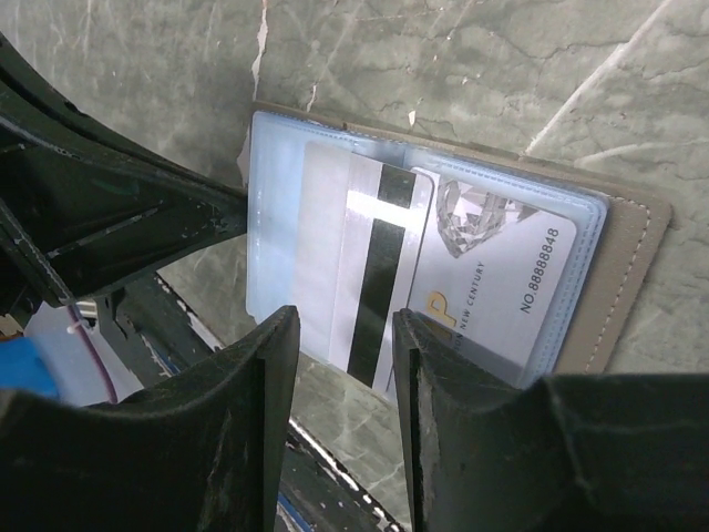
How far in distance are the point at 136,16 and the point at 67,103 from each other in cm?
11.3

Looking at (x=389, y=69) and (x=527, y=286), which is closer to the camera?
(x=527, y=286)

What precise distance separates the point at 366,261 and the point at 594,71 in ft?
0.288

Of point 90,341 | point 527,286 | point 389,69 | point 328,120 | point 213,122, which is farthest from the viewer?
point 90,341

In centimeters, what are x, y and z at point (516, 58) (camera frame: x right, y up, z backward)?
(4.2, 5.5, -11.7)

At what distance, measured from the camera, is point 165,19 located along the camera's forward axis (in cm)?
22.6

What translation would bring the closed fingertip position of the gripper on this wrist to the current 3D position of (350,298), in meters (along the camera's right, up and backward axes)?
(-0.002, 0.003, -0.015)

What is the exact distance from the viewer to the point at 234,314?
24.8 centimetres

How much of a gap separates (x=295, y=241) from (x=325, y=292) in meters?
0.024

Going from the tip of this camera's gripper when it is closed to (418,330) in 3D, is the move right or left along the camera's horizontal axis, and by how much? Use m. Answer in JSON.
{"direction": "right", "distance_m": 0.018}

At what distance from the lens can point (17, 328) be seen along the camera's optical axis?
0.155 m

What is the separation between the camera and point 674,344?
0.107 metres

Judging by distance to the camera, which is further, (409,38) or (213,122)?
(213,122)

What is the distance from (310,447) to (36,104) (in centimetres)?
19.0

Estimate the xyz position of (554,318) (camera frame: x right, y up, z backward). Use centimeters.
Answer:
(5.2, -1.5, -11.7)

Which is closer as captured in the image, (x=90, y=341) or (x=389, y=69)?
(x=389, y=69)

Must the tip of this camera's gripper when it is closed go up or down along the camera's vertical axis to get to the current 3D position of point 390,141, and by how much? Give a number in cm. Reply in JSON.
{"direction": "up", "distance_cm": 5.7}

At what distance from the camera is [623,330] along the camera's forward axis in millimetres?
115

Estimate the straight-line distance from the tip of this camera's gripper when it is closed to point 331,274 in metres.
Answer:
0.024

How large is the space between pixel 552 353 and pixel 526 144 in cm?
5.8

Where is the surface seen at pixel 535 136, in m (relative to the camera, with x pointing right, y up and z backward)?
(0.047, 0.034, -0.118)

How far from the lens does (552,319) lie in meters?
0.117

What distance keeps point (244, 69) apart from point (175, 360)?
0.216 m

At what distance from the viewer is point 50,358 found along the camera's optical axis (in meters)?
0.612

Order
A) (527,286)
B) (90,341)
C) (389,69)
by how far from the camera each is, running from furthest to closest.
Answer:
(90,341) → (389,69) → (527,286)

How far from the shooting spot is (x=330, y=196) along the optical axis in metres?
0.159

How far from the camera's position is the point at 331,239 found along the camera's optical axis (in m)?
0.164
